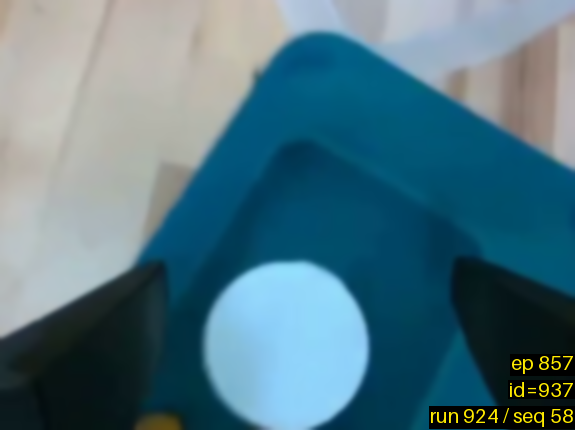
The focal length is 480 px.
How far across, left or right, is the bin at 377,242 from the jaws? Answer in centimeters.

4 to the right

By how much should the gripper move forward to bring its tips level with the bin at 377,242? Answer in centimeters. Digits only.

9

